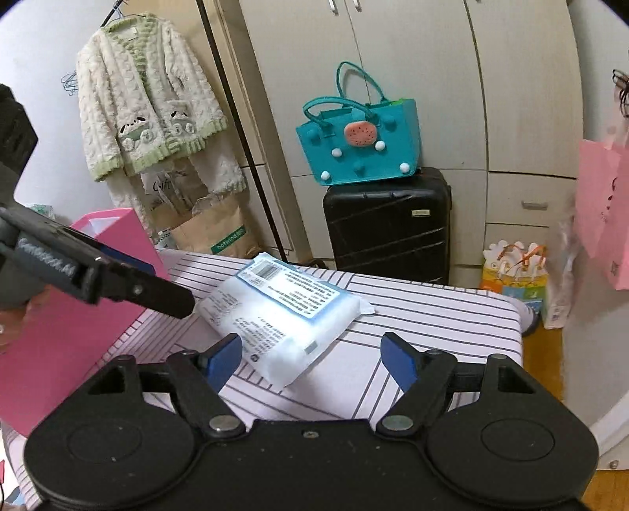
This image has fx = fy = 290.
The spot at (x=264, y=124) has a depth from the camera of 45.0 inches.
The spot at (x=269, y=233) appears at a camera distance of 58.8 inches.
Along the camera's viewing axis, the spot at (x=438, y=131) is 30.0 inches out.
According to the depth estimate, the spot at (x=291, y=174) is 42.1 inches from the camera.
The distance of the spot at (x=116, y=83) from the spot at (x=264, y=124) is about 26.1 inches.
